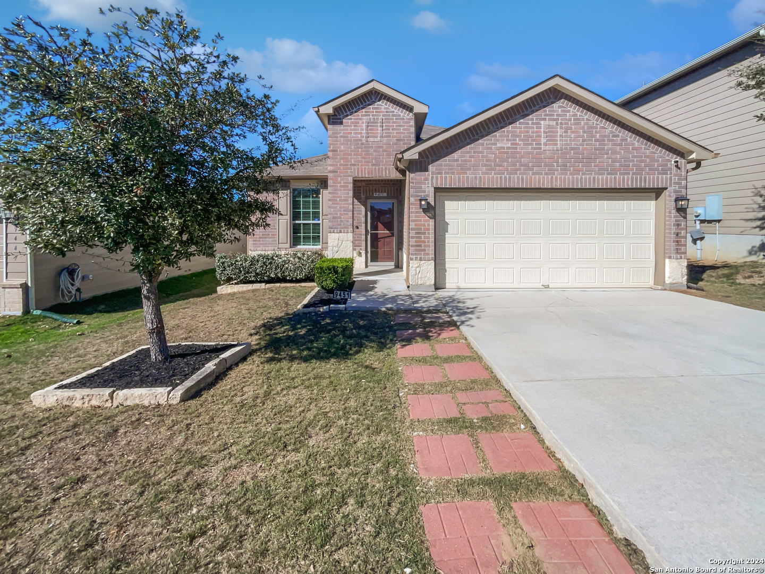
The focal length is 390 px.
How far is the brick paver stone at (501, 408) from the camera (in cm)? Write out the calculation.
Opposite edges: (489, 408), (514, 408)
Actual span ~ 23.8 cm
Apparent span = 514 - 489 = 25 px
Depth = focal length * actual span / apparent span = 390 * 23.8 / 25 = 371.3 cm
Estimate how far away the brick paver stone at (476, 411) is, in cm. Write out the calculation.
Opposite edges: (464, 411), (488, 410)
Actual span ~ 22.7 cm
Apparent span = sqrt((488 - 464)**2 + (411 - 410)**2) = 24 px
Depth = focal length * actual span / apparent span = 390 * 22.7 / 24 = 368.9 cm
